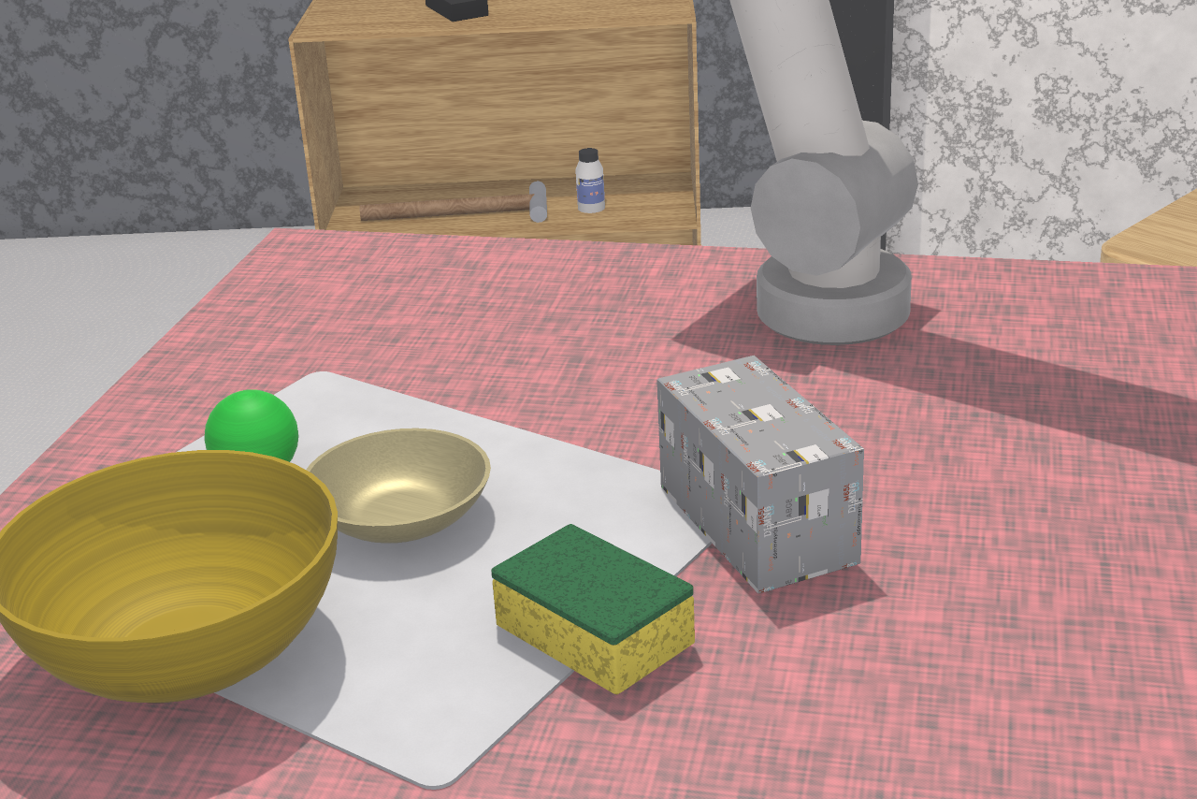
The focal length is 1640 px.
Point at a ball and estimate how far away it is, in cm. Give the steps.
Position in the image: (252, 425)
Edges: (208, 416), (297, 429)
Size in pixels = √((297 − 208)² + (429 − 416)²) = 90 px
True size ≈ 5.3 cm
Depth = focal length × true size ÷ size in pixels = 1640 × 5.3 ÷ 90 = 96.6 cm
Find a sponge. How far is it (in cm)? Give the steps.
Position in the image: (594, 607)
Edges: (503, 561), (678, 652)
Size in pixels = √((678 − 503)² + (652 − 561)²) = 197 px
True size ≈ 10.3 cm
Depth = focal length × true size ÷ size in pixels = 1640 × 10.3 ÷ 197 = 85.7 cm
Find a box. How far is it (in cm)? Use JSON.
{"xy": [760, 472], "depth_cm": 85.3}
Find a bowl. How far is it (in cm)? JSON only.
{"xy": [167, 573], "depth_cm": 90.6}
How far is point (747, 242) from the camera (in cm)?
325.1
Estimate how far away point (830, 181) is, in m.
1.094
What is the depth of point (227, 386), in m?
1.140
